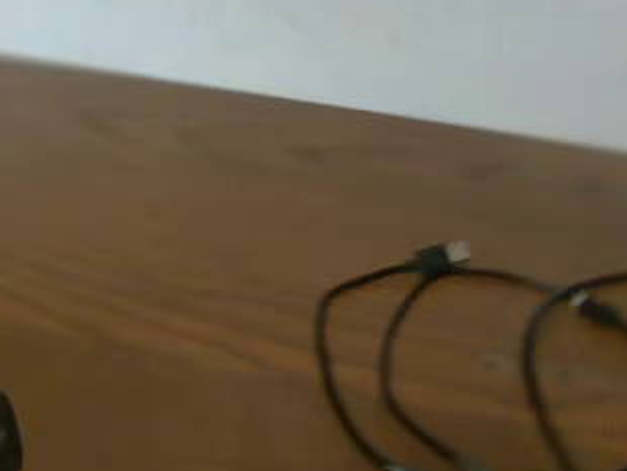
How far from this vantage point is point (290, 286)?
1.282ft

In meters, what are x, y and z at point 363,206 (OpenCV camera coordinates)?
(0.036, -0.020, 0.468)

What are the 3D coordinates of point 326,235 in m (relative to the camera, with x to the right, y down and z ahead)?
(0.009, 0.000, 0.436)

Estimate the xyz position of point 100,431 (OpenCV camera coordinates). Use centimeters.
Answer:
(-9.4, 8.6, 29.8)

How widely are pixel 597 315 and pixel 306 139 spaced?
0.27m

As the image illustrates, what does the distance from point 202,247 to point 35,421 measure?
0.489ft

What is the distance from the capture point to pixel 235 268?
1.315ft

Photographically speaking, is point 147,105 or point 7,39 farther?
point 7,39

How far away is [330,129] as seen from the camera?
1.869 ft

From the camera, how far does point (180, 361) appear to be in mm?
336

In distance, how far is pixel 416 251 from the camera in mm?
423

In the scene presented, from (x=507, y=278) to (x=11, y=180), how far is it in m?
0.34

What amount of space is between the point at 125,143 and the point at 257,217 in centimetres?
14.7

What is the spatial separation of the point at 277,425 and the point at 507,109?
0.36 metres

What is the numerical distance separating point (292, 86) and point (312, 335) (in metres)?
0.30

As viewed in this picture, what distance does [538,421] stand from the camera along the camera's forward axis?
316 millimetres

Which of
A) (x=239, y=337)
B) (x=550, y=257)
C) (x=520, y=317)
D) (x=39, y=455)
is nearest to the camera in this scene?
(x=39, y=455)

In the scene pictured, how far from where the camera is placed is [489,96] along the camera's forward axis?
550mm

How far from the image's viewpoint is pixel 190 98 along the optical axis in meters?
0.61

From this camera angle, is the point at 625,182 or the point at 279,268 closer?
the point at 279,268

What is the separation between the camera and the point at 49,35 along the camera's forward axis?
0.64 metres

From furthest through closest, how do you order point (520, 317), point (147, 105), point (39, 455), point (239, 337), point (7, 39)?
point (7, 39) > point (147, 105) > point (520, 317) > point (239, 337) > point (39, 455)

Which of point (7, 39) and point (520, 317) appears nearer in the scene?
point (520, 317)
